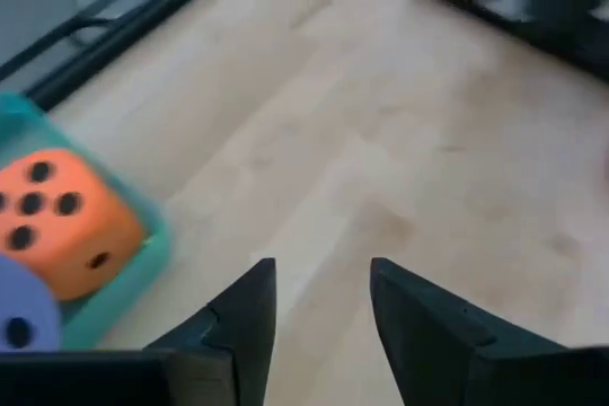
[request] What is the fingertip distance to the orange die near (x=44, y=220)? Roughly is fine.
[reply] 20 centimeters
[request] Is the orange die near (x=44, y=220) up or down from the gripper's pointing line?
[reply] down
